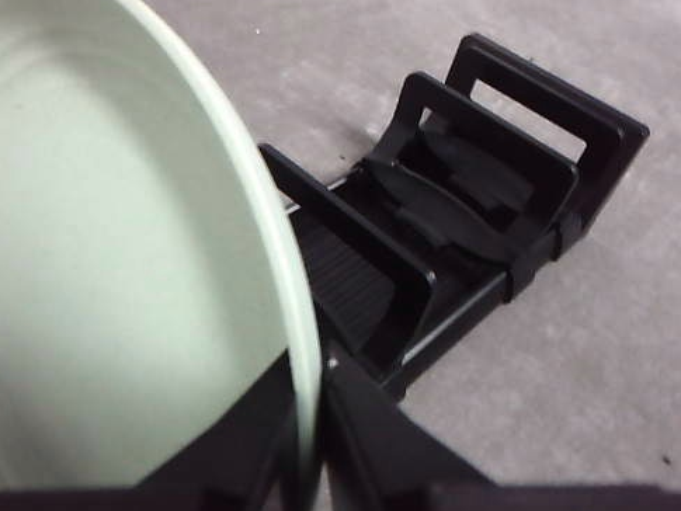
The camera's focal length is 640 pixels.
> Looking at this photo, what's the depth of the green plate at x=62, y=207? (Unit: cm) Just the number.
16.8
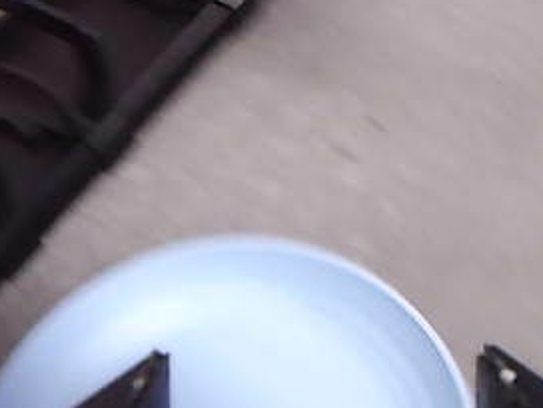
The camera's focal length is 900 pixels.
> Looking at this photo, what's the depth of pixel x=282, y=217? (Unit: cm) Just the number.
43.8
